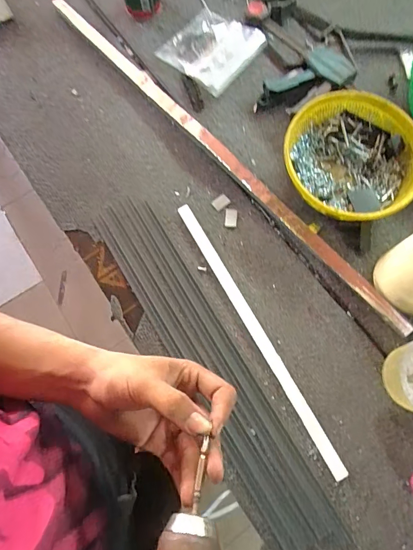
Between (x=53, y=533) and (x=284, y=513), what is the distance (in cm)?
27.9

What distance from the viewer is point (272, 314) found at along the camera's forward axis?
0.509m

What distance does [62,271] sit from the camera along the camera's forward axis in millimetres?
1597

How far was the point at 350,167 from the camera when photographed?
0.531 m

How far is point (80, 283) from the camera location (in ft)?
5.235

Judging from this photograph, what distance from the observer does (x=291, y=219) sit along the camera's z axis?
0.517 meters

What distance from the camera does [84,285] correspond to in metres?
1.594

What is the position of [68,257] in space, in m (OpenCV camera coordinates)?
(-0.595, -0.078, 1.627)

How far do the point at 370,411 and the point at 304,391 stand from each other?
0.084 metres

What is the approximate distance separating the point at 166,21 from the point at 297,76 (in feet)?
0.852

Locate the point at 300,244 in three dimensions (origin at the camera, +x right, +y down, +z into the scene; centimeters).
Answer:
(13.4, -4.3, 52.0)

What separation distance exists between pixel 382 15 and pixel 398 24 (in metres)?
0.033

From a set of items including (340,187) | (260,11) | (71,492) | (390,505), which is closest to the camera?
(71,492)

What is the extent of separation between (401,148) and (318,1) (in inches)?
13.26

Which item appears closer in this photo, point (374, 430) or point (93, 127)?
point (374, 430)

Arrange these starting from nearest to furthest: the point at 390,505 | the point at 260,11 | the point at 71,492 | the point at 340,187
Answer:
the point at 71,492 < the point at 390,505 < the point at 340,187 < the point at 260,11

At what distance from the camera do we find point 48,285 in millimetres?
1607

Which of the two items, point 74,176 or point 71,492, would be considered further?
point 74,176

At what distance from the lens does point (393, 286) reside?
0.466 m

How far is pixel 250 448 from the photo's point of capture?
47.5cm

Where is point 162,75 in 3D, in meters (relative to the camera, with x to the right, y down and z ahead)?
(-0.074, -0.335, 0.607)

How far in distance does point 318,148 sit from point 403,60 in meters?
0.238

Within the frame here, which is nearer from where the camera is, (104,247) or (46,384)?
(46,384)
